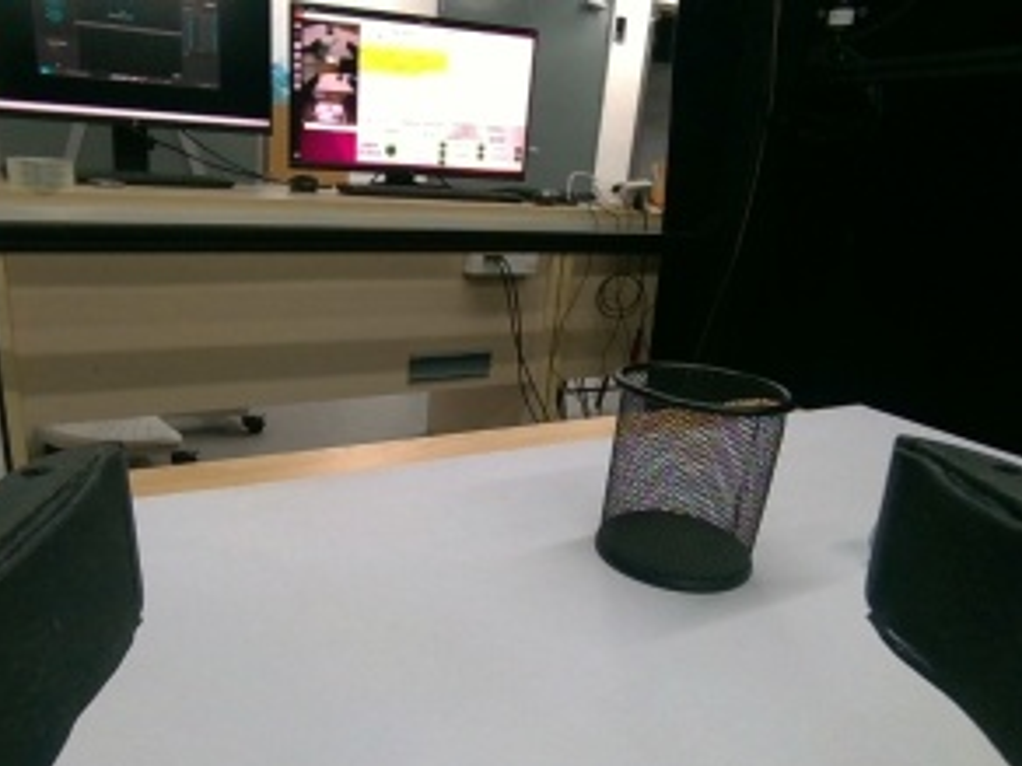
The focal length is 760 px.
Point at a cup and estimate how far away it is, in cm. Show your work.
Pixel: (701, 417)
Endpoints: (610, 468), (767, 486)
Size in pixels = sqrt((767 - 610)^2 + (486 - 468)^2) = 158 px
Real size ≈ 7.5 cm
Distance from the camera = focal length * real size / size in pixels = 760 * 7.5 / 158 = 36.1 cm
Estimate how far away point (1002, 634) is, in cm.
7.0
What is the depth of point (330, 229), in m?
1.198
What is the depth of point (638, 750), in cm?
27.3
